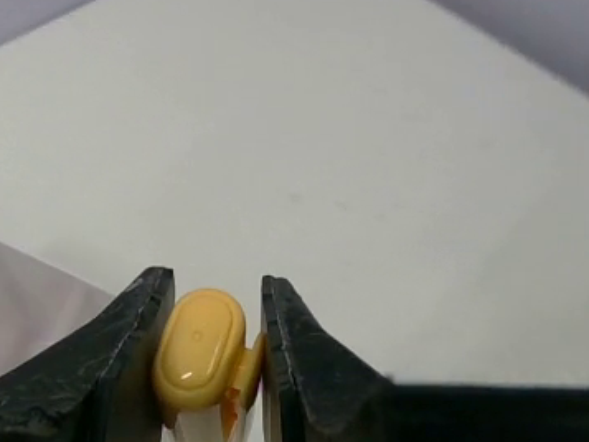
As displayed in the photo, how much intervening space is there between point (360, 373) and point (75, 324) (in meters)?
0.268

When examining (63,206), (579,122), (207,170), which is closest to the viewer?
(63,206)

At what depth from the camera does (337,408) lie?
0.252 ft

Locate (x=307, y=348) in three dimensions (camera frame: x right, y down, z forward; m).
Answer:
(0.002, 0.019, 0.099)

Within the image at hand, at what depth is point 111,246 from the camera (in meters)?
0.454

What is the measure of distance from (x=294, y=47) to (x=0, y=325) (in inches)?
14.95

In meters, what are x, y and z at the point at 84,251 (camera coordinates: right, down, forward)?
(-0.149, 0.022, 0.449)

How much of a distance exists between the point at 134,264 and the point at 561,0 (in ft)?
1.541

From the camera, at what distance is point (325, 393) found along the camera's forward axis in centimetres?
8.2

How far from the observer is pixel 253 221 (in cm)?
48.3

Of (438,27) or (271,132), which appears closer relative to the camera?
(271,132)

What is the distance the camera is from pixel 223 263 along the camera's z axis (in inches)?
18.03

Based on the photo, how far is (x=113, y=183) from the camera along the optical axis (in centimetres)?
48.7

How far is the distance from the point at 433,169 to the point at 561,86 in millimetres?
174

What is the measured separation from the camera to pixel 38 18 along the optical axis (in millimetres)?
573

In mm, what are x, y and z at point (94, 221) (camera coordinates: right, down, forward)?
(-146, 1, 465)

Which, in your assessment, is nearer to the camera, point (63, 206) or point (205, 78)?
point (63, 206)

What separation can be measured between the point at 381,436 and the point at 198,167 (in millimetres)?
476

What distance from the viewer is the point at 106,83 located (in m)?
0.549

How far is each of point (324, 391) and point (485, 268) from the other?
1.392 feet

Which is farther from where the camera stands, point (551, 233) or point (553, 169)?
point (553, 169)

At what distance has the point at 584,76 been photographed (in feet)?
2.136

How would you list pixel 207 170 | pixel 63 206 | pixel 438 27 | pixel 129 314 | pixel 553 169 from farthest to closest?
pixel 438 27
pixel 553 169
pixel 207 170
pixel 63 206
pixel 129 314
